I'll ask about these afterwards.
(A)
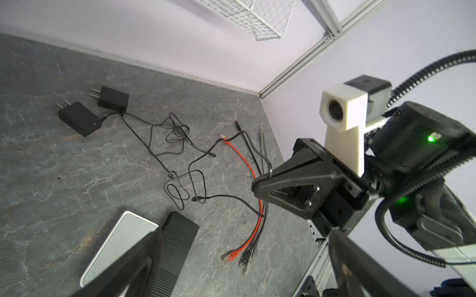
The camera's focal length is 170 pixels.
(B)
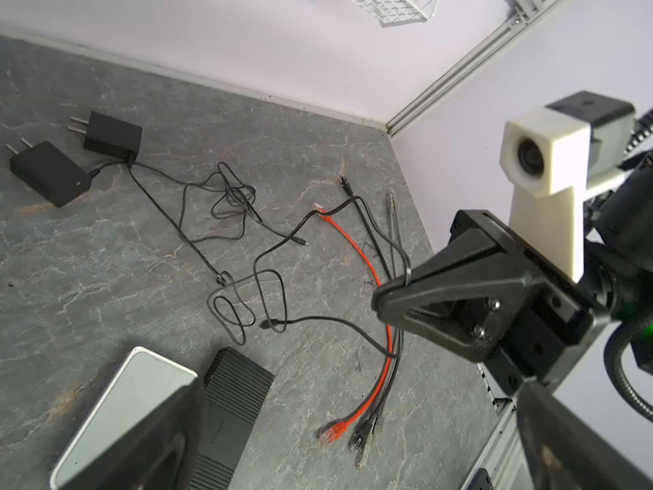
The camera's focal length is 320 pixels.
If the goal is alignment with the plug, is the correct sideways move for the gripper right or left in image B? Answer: left
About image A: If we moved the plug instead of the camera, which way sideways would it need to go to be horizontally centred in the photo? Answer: right
